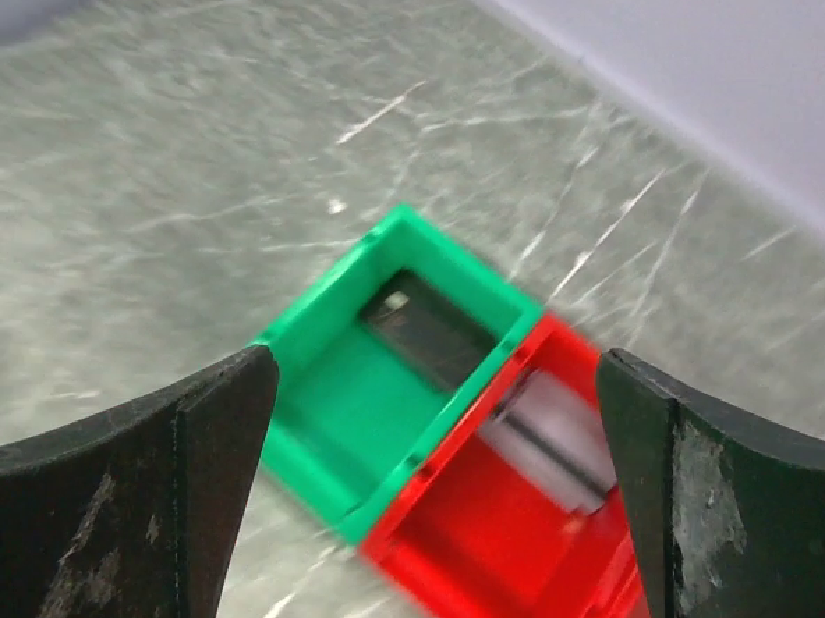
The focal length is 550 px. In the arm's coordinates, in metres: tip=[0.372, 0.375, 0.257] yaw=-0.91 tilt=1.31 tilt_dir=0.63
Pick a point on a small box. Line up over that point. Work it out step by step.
Small box: at (506, 536)
Where the gripper would land: (411, 449)
Gap right in the picture: about 0.068 m
Gap up in the picture: about -0.044 m
Picture right, in the arm's axes = (cos(yaw), sin(yaw)) = (cos(-0.91), sin(-0.91)) = (0.614, -0.790)
Picture up, in the arm's axes = (-sin(yaw), cos(yaw)) = (0.790, 0.614)
Move = gap right * picture right + gap up * picture up = 0.068 * (0.614, -0.790) + (-0.044) * (0.790, 0.614) = (0.007, -0.081) m
Goal = tip + move = (0.372, 0.375) + (0.007, -0.081) = (0.379, 0.294) m
Length of the move = sqrt(0.007^2 + (-0.081)^2) = 0.081 m
Already lined up (within 0.02 m)? 0.081 >= 0.02, so no
